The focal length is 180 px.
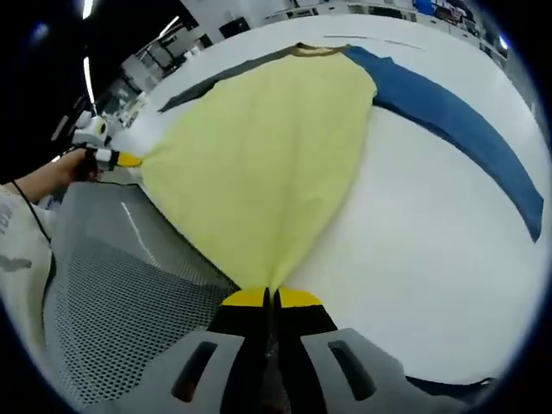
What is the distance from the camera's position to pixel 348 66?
20.5 centimetres

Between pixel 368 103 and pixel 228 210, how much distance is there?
0.19m

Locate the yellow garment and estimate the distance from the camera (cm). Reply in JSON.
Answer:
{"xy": [259, 147], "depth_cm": 18.9}

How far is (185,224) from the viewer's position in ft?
0.60

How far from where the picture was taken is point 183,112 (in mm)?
368

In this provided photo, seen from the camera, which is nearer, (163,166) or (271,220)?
(271,220)

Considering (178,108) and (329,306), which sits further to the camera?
(178,108)

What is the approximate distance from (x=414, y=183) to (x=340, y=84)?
0.16 m

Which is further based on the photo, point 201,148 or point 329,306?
point 201,148

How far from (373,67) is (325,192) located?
0.24m

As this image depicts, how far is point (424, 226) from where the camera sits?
10.3 centimetres

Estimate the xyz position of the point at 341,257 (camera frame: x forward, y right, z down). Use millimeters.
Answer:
(120, 49, 36)

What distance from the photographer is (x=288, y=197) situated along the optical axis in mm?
148

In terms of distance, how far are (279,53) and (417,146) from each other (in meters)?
0.38

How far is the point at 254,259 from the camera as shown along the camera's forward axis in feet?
0.45

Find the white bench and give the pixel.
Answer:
(431,259)

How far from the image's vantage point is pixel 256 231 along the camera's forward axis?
0.482 feet

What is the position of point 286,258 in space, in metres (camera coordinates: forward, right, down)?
(0.124, 0.010, 0.035)

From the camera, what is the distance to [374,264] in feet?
0.36
